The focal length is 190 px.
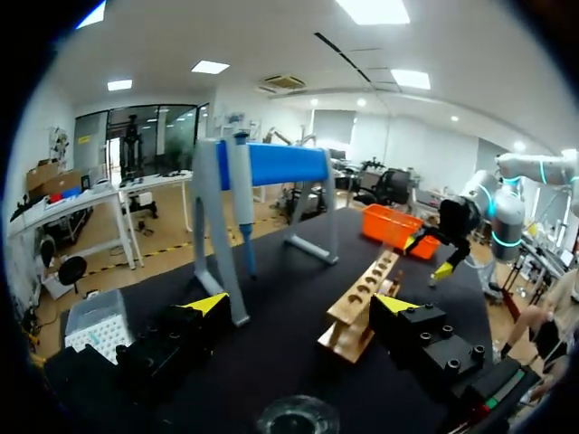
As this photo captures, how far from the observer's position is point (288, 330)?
27.9cm

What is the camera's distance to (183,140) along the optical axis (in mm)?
4431

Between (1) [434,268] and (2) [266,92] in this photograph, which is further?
(2) [266,92]

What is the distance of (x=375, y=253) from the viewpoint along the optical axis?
548mm

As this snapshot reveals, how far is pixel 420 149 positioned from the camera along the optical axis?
13.272 ft

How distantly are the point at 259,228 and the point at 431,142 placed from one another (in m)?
4.725

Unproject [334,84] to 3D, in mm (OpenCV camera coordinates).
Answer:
(753, -3078, 3281)

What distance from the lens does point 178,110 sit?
390.8cm

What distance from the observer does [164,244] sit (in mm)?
1732

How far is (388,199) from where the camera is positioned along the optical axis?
2692 millimetres

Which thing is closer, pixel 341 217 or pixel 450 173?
pixel 341 217

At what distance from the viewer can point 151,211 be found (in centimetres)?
225.8

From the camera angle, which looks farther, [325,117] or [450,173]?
[325,117]

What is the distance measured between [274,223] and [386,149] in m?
4.058

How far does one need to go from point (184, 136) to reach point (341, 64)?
457.0 cm

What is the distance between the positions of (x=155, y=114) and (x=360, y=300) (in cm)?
599.6

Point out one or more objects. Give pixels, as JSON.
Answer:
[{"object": "tip box", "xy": [94, 327]}]

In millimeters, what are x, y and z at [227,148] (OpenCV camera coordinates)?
(-92, -100, 220)
